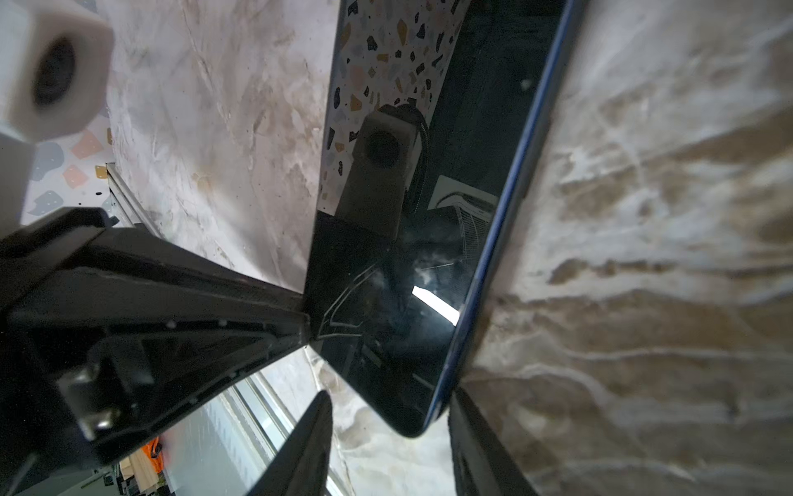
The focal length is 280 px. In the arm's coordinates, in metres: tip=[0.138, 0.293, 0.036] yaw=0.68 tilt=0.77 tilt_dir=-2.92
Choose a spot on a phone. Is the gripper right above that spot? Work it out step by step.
Phone: at (399, 301)
Spot straight below the gripper: (409, 387)
Offset right in the image ≈ -0.005 m
Offset up in the image ≈ 0.031 m
Image right, in the arm's axes = (cos(yaw), sin(yaw)) = (cos(0.68), sin(0.68)) = (0.778, 0.629)
Image up, in the arm's axes = (-sin(yaw), cos(yaw)) = (-0.629, 0.778)
Move = offset right × image right + offset up × image up = -0.005 × (0.778, 0.629) + 0.031 × (-0.629, 0.778) = (-0.023, 0.021) m
Target = tip + move = (0.138, 0.293) + (-0.023, 0.021) = (0.115, 0.314) m
Length of the move = √((-0.023)² + 0.021²) = 0.031 m
Lined up (within 0.02 m)? 0.031 ≥ 0.02, so no
